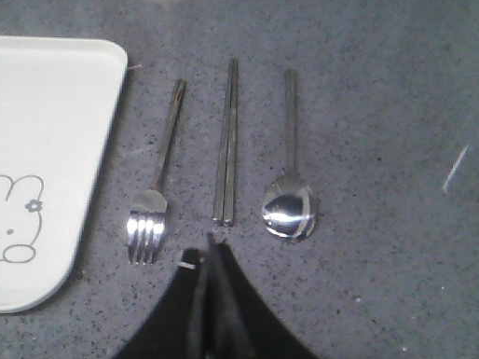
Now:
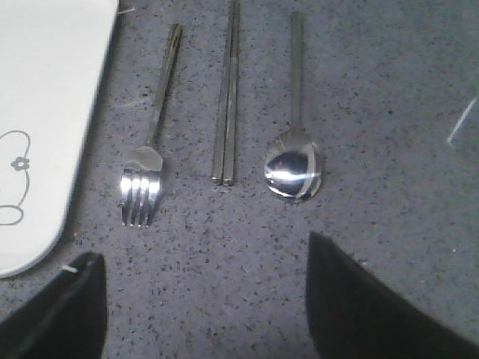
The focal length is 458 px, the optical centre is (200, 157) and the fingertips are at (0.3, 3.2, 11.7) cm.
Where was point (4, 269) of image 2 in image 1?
[15, 304]
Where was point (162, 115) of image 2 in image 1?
[166, 161]
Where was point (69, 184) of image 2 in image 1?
[79, 224]
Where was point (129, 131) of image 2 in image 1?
[135, 175]
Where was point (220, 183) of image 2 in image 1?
[220, 223]
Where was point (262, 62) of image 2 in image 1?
[259, 114]
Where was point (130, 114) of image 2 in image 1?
[136, 160]
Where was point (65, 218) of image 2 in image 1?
[75, 256]
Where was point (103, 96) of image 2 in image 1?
[112, 144]
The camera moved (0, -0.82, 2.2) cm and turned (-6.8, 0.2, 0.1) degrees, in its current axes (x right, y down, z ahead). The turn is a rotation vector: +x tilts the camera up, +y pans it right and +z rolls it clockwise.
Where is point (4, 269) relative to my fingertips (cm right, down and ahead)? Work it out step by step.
In image 1: (15, 304)
Lens distortion: small
Without the rotation = (15, 304) rotated by (6.8, -0.2, -0.1) degrees = (19, 246)
Parallax in y = 246 − 269 = -23 px
Pixels from centre = 246 − 157 = 89 px
Depth = (focal length × move down − pixels from centre × move ahead) / parallax = (458 × (-0.82) − 89 × 2.2) / (-23) = (-375.56 − 195.8) / (-23) = -571.36 / (-23) = 24.8 cm
Right of the camera = (x − centre x) × depth / focal length = (4 − 200) × 24.8 / 458 = -10.6 cm
Down from the camera = (y − centre y) × depth / focal length = (269 − 157) × 24.8 / 458 = 6.1 cm
From the fingertips = (right, down, depth) − fingertips = (-10.6, 6.1, 24.8) − (0.3, 3.2, 11.7) = (-10.9, 2.9, 13.1) cm
Between the fingers? no
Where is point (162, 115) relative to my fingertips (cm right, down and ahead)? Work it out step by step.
In image 1: (166, 161)
Lens distortion: small
Without the rotation = (166, 161) rotated by (6.8, -0.2, -0.1) degrees = (164, 106)
Parallax in y = 106 − 115 = -9 px, too small to triangulate
Depth by eye ≈ 32.5 cm
Right of the camera = (x − centre x) × depth / focal length = (162 − 200) × 32.5 / 458 = -2.7 cm
Down from the camera = (y − centre y) × depth / focal length = (115 − 157) × 32.5 / 458 = -3.0 cm
From the fingertips = (right, down, depth) − fingertips = (-2.7, -3.0, 32.5) − (0.3, 3.2, 11.7) = (-3.0, -6.2, 20.8) cm
Between the fingers? no
